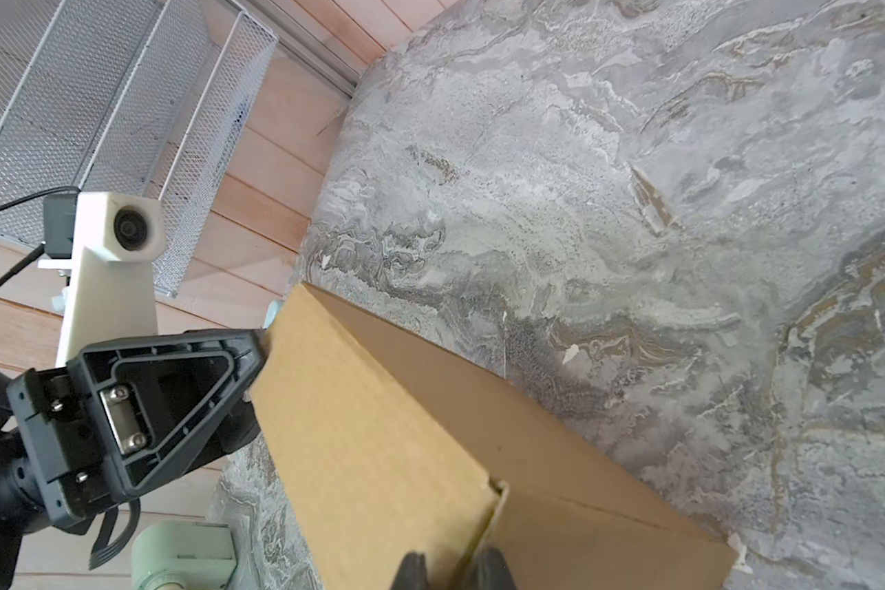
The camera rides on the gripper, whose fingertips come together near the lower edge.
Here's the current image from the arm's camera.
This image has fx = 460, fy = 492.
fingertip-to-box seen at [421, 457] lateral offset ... 0.9 cm to the left
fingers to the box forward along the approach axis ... 2.2 cm
